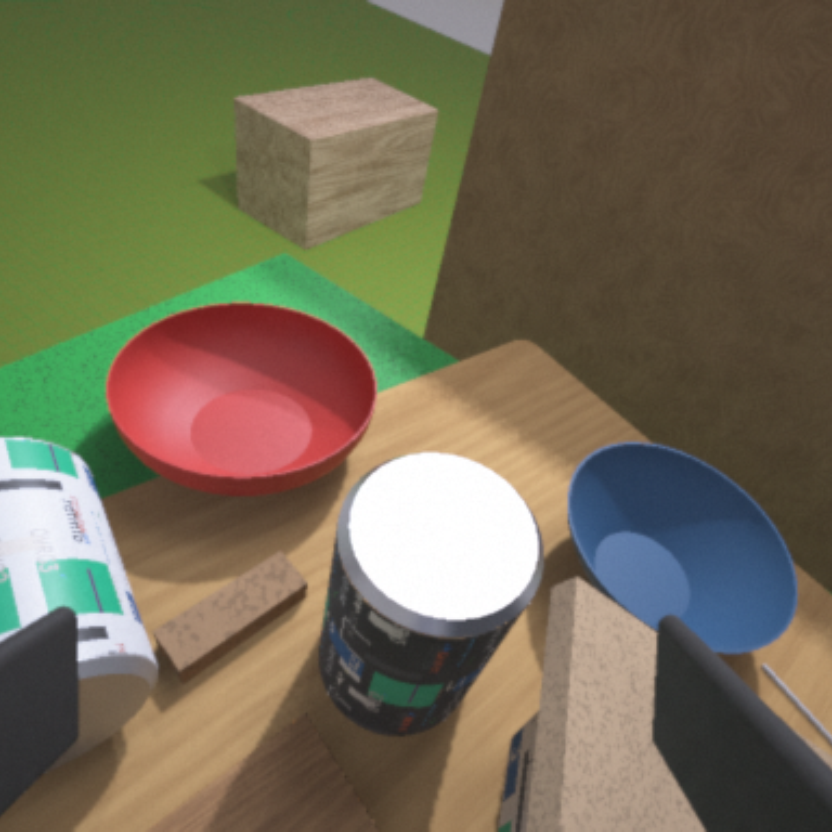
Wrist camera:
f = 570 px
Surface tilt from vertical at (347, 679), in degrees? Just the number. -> 0
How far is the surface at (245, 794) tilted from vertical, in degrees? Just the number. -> 90
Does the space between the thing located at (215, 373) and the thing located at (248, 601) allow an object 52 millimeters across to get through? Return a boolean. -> False
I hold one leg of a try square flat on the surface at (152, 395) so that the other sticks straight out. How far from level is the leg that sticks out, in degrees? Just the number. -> 49
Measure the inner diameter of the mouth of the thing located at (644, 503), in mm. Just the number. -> 125
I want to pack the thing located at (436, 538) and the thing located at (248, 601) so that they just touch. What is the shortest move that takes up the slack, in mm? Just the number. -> 16
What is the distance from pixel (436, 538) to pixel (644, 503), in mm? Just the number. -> 206
